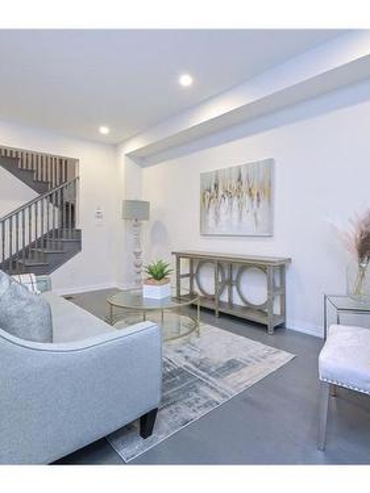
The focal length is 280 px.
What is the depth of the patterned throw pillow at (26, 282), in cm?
296.8
